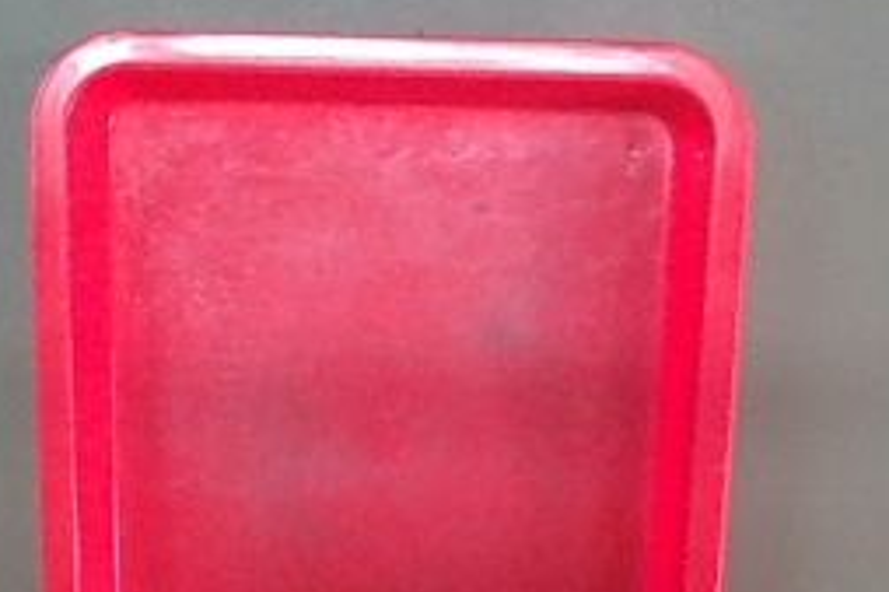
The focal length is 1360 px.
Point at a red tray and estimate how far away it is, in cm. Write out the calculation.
Position in the image: (390, 299)
Opposite edges: (43, 450), (726, 465)
Size in pixels = sqrt((726 - 43)^2 + (465 - 450)^2) = 683 px
True size: about 26.2 cm
Distance from the camera = focal length * true size / size in pixels = 1360 * 26.2 / 683 = 52.2 cm
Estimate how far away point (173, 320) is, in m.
0.538
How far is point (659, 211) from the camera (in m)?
0.526
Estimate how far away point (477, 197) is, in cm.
52.6
